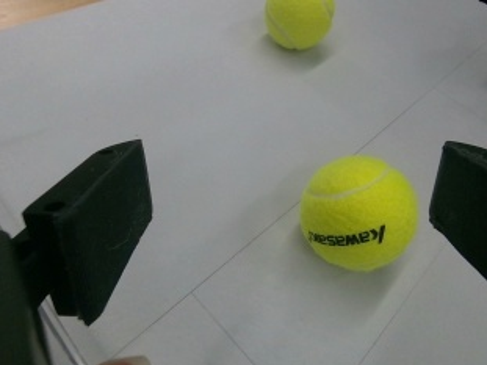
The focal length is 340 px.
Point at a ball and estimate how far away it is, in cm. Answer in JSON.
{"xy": [359, 212], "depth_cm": 17.1}
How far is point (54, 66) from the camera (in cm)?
28.3
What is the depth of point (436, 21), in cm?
42.8
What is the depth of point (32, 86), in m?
0.266
